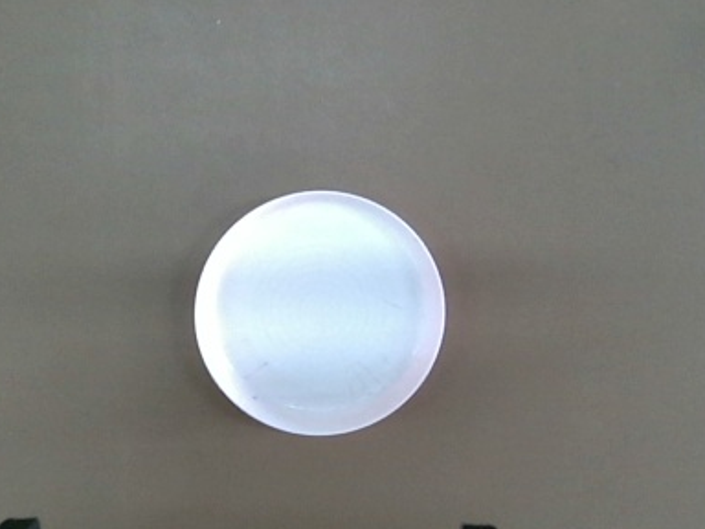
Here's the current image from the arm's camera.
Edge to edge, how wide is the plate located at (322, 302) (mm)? Approximately 185 mm.
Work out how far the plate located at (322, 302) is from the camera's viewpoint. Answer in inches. It's roughly 21.1 in from the lens.
